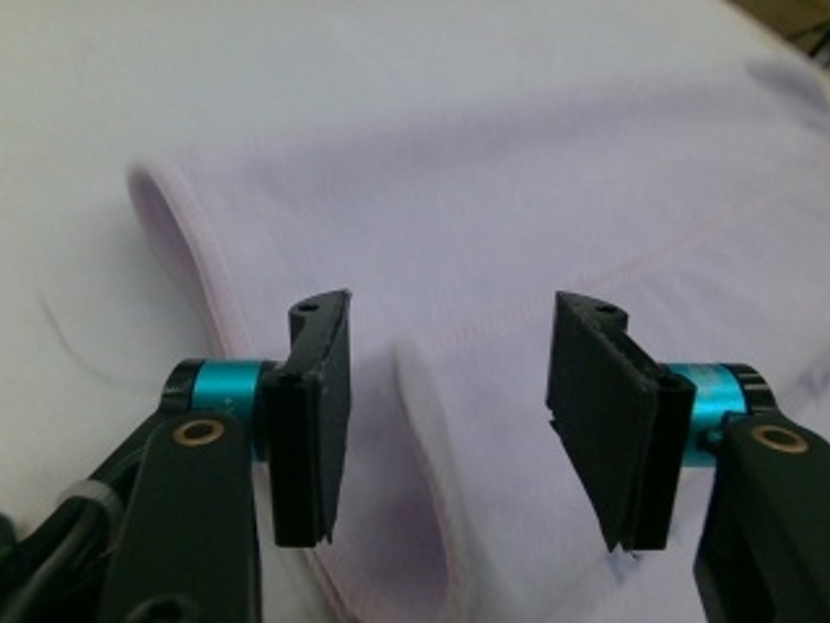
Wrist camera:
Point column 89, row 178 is zero centimetres above the table.
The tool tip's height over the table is four centimetres.
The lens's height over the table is thirteen centimetres.
